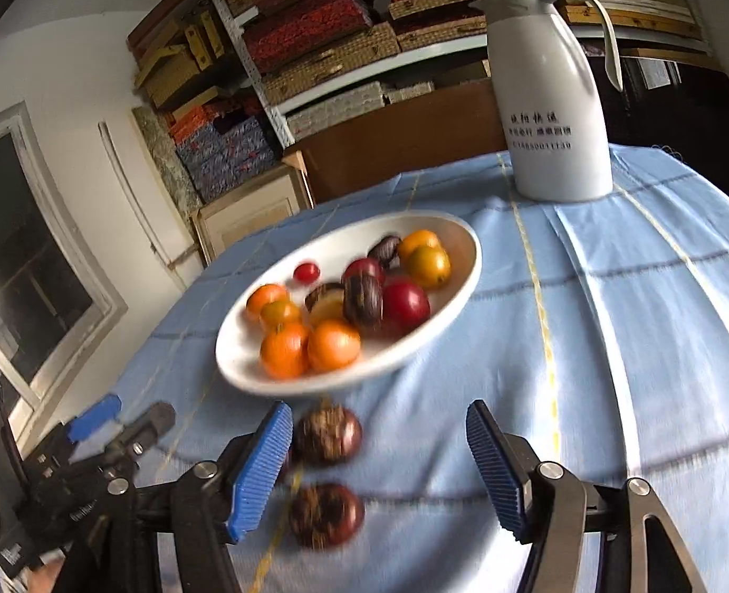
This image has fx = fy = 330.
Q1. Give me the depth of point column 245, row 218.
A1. Looks like 1.332 meters.

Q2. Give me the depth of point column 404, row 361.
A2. Looks like 0.225 meters.

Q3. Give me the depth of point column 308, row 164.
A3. Looks like 1.211 meters.

